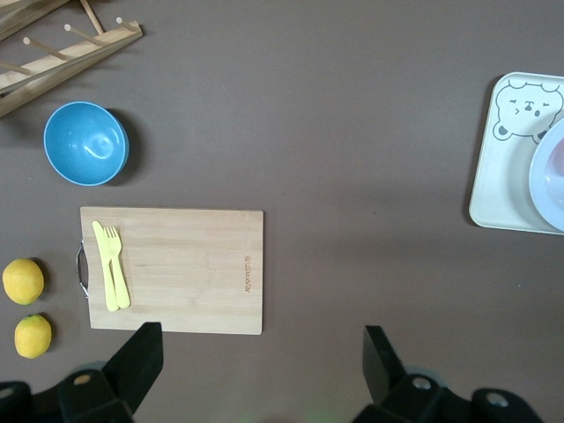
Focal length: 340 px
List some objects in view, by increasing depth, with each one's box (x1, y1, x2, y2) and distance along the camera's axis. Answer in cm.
- wooden dish rack: [0, 0, 143, 117], 54.2 cm
- white bear tray: [470, 72, 564, 234], 57.9 cm
- blue bowl: [44, 101, 129, 186], 58.3 cm
- yellow lemon: [3, 258, 44, 305], 60.4 cm
- yellow fork: [104, 226, 130, 308], 61.6 cm
- yellow lemon: [14, 315, 52, 359], 62.7 cm
- wooden cutting board: [80, 207, 263, 335], 62.8 cm
- yellow knife: [93, 221, 119, 311], 63.2 cm

